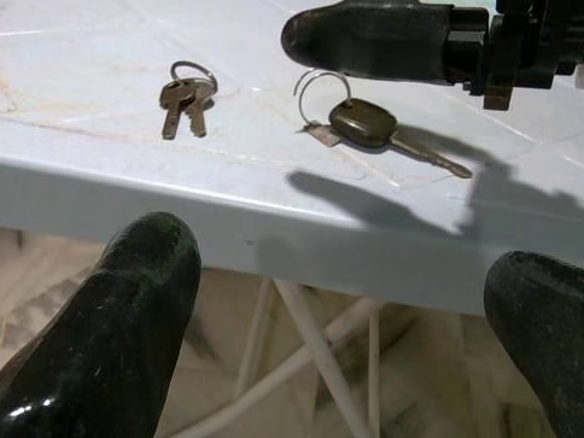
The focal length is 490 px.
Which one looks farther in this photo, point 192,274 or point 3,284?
point 3,284

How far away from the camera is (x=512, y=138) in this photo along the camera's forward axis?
283 mm

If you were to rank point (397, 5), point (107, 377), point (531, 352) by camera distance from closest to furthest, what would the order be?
point (107, 377), point (531, 352), point (397, 5)

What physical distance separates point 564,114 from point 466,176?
0.13m

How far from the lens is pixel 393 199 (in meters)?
0.23

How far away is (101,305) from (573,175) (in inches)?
10.47

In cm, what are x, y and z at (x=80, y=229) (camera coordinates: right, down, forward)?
(-9.7, 0.5, 23.0)

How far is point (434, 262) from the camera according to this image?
0.21 metres

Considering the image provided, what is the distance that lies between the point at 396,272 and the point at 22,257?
1038mm

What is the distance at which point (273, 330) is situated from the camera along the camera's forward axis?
0.97 metres

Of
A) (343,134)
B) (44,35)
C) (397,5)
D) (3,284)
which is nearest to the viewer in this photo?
(397,5)

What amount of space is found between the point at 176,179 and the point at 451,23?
0.13 meters

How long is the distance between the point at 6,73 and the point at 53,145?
0.08 m

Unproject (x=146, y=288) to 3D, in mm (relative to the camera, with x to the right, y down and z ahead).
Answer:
(-21, 10, 73)

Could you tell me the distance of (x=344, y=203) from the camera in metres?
0.22

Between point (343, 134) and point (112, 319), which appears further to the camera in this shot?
point (343, 134)

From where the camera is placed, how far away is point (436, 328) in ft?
3.32

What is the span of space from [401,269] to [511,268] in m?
0.12

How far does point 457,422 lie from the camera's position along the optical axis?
2.869 feet

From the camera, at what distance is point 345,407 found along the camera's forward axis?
64.4 centimetres

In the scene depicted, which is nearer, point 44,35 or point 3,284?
point 44,35

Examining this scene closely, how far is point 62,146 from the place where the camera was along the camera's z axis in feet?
0.75

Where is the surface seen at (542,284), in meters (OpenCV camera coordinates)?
(0.044, 0.011, 0.084)
